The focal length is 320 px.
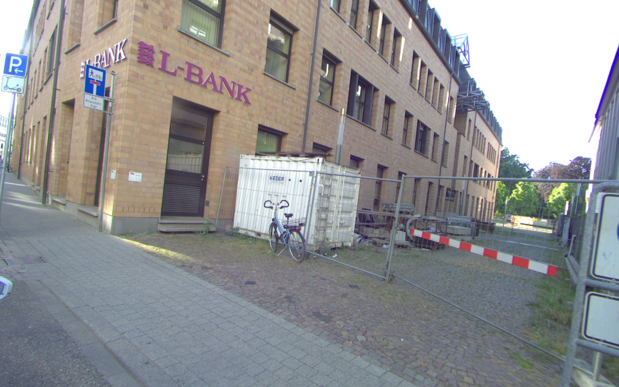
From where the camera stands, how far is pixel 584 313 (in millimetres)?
5718

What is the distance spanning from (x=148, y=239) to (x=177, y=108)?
3631mm

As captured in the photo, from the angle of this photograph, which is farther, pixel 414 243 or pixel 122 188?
pixel 414 243

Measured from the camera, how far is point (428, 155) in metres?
24.3

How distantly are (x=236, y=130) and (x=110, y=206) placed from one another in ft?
13.5

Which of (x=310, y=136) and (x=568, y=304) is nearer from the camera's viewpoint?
(x=568, y=304)

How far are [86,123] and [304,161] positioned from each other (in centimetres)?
654

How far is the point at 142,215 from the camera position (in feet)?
26.5

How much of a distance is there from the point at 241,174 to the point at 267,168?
1040 mm

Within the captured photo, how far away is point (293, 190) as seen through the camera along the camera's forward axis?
335 inches

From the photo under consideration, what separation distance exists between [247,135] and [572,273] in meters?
10.4

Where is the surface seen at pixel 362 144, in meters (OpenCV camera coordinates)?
(2.65, -2.85, 16.24)

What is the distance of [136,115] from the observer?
25.5 feet

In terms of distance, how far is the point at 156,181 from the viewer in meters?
8.27

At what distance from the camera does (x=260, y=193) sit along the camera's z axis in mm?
9142

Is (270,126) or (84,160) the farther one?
(270,126)

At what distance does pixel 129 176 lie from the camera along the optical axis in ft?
25.5

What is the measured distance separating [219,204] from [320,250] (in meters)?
3.66

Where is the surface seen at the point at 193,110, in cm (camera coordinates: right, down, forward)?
(-342, -258, 927)

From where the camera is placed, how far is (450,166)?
29383 mm

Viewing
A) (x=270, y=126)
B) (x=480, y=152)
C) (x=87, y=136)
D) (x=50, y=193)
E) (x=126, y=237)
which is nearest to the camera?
(x=126, y=237)

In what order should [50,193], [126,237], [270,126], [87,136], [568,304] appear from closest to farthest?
[568,304] → [126,237] → [87,136] → [270,126] → [50,193]

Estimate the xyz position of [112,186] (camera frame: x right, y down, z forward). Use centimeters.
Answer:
(-482, -36, 774)
